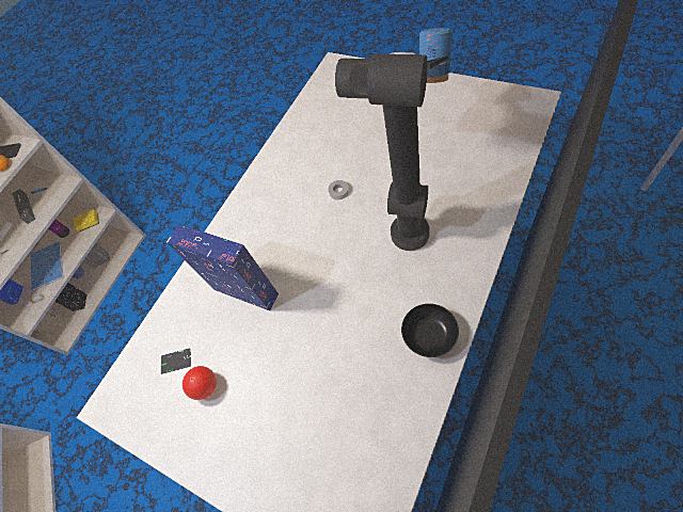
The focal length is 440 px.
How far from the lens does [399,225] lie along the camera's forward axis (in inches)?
46.66

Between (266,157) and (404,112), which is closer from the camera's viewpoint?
(404,112)

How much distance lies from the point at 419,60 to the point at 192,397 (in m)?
0.909

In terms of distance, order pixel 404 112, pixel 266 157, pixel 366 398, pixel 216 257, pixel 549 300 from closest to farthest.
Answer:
pixel 549 300 → pixel 404 112 → pixel 216 257 → pixel 366 398 → pixel 266 157

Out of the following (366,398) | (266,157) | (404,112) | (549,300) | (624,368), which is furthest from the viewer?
(624,368)

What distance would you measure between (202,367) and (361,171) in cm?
75.7

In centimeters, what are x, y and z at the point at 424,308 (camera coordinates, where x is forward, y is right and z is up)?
(111.6, 21.2, -13.5)

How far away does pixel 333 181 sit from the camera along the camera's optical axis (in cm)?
137.7

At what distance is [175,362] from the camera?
3.896 ft

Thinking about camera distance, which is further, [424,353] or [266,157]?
[266,157]

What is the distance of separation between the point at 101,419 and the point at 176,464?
0.841 feet

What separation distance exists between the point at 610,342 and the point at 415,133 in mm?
1489

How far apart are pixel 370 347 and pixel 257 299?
0.322m

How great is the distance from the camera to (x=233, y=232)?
137.1 cm

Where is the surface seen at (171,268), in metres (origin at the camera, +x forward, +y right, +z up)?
(2.372, -0.927, -0.067)

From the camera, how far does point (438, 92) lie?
1518 millimetres

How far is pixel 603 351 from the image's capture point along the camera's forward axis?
5.909 feet

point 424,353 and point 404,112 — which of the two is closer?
point 404,112

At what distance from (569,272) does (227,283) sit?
5.199 ft

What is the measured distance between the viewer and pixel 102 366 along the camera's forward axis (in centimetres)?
215.2

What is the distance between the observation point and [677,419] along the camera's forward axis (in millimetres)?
1642

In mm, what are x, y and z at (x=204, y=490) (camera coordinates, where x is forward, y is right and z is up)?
(1019, -321, -548)

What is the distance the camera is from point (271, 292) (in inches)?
46.96
